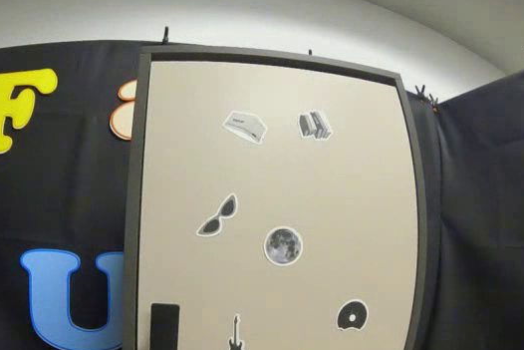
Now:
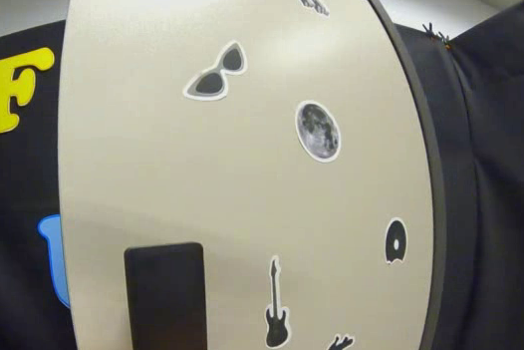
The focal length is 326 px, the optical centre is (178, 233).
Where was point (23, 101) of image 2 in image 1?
[19, 123]
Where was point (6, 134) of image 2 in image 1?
out of view
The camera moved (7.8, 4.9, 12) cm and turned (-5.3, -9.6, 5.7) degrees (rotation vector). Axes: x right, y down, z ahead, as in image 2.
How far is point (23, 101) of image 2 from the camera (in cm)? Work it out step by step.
Match in image 1: (19, 123)
Lens distortion: too large to triangulate
Depth by eye: about 84.3 cm
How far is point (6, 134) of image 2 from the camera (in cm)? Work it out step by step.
Match in image 1: out of view, so can't triangulate
Depth by eye: about 85.2 cm
